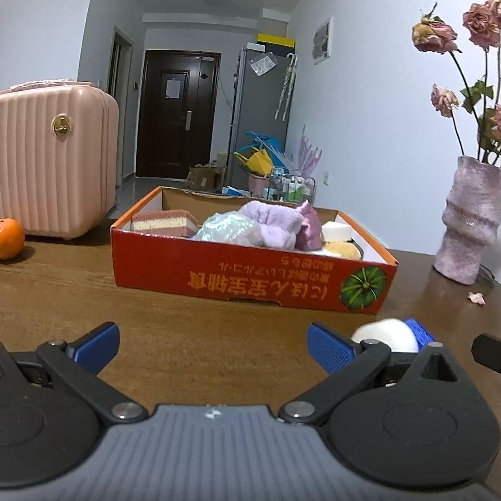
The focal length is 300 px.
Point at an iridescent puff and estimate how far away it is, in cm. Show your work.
Pixel: (230, 232)
Endpoints: (203, 224), (261, 230)
Size in the image = √((261 − 203)² + (230 − 224)²) = 58 px
Physical size ≈ 6.2 cm
Distance = focal length × physical size / size in the image = 300 × 6.2 / 58 = 32.1 cm
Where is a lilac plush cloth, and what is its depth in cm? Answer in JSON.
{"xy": [269, 220], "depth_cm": 34.0}
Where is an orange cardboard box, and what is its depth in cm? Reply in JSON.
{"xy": [256, 280], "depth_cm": 31.0}
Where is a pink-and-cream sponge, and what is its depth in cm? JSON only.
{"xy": [164, 224], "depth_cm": 34.5}
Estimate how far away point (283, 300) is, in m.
0.320
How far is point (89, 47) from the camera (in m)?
2.107
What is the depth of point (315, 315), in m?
0.313
